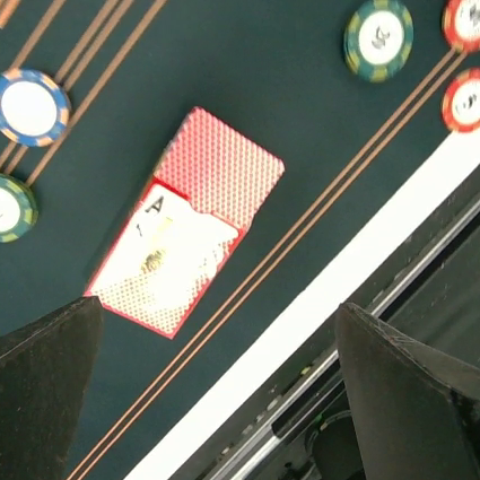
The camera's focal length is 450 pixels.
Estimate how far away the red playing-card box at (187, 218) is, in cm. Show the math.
Physical size ≈ 13.4 cm
Edges: (127, 317), (240, 135)
Apparent size = sqrt((240 - 127)^2 + (317 - 135)^2) = 214 px
Distance from the camera = focal length * physical size / apparent size = 450 * 13.4 / 214 = 28.2 cm
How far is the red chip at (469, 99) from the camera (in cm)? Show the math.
Physical size ≈ 3.8 cm
Edges: (469, 70), (469, 131)
Apparent size = 131 - 70 = 61 px
Distance from the camera = focal length * physical size / apparent size = 450 * 3.8 / 61 = 28.0 cm
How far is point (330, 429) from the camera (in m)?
0.353
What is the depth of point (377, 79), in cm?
27.1
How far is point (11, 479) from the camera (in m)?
0.094
